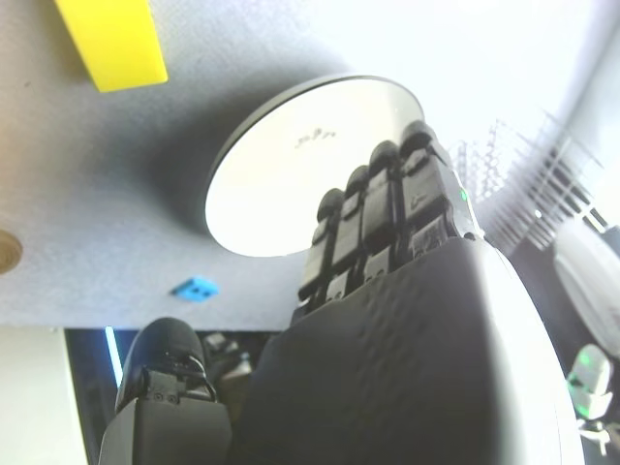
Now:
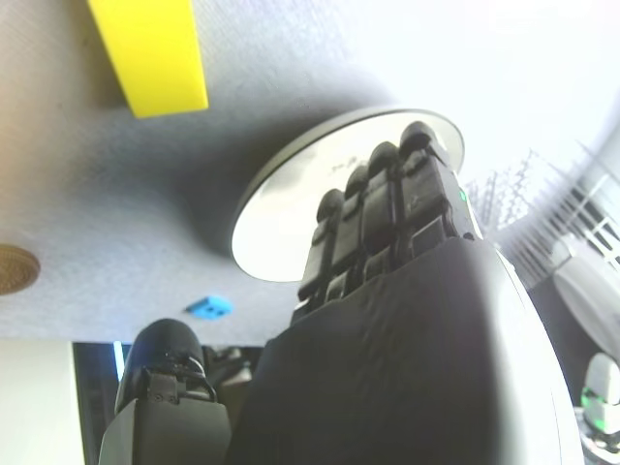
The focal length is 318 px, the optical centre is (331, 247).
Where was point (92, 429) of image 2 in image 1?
[91, 423]
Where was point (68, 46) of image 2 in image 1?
[30, 26]
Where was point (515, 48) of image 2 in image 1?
[467, 16]
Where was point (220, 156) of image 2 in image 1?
[187, 131]
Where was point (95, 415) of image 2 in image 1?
[92, 405]
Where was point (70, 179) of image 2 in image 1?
[43, 158]
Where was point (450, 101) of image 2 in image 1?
[409, 70]
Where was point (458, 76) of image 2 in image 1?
[413, 45]
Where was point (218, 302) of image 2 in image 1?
[203, 283]
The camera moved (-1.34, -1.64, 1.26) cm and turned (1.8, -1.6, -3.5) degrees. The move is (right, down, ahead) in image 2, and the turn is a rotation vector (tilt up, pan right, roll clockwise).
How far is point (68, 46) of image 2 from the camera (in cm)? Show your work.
In image 1: (30, 26)
Lens distortion: too large to triangulate
Depth ≈ 11.0 cm
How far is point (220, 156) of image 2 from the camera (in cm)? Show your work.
In image 1: (187, 131)
Lens distortion: small
Without the rotation = (187, 131) rotated by (-1.8, 1.6, 3.5) degrees = (206, 135)
Disparity in y = 135 − 156 = -21 px
Pixels from centre = 135 − 247 = -112 px
Depth = (focal length × move down − pixels from centre × move ahead) ÷ disparity = (318 × (-1.64) − (-112) × 1.26) ÷ (-21) = (-521.52 − (-141.12)) ÷ (-21) = -380.4 ÷ (-21) = 18.1 cm
